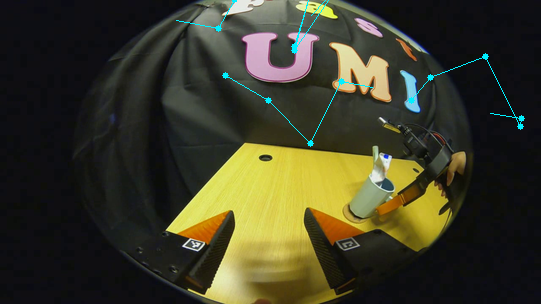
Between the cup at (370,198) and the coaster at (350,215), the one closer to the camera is the cup.
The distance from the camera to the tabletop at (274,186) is 0.36 m.
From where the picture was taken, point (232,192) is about 0.33 m away.
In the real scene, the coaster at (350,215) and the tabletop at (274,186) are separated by 0.22 m, point to point.
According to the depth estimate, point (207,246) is 0.07 m from the camera.
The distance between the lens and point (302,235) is 0.21 m.
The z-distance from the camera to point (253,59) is 0.42 m.
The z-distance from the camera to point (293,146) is 0.62 m.
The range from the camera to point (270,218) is 0.26 m.
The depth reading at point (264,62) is 0.42 m.
